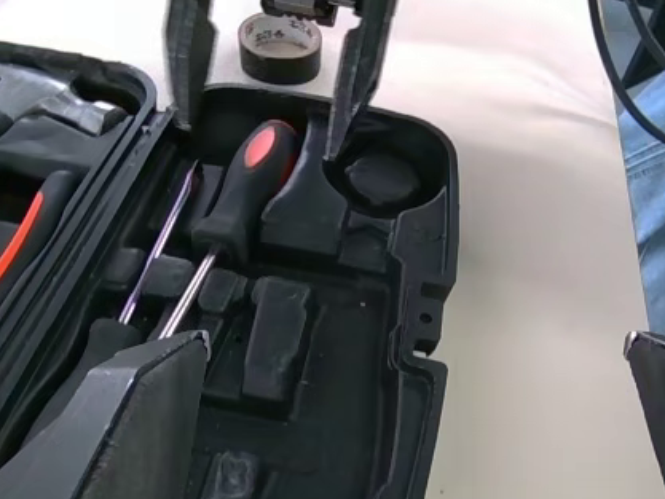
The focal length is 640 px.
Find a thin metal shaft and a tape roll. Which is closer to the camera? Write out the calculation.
Thin metal shaft: at (187, 184), depth ≈ 27.8 cm
Tape roll: at (279, 47), depth ≈ 36.9 cm
Compare the depths: 27.8 < 36.9
Closer: thin metal shaft
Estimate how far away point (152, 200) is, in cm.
27.1
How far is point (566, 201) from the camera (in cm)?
32.8
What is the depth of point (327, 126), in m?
0.306
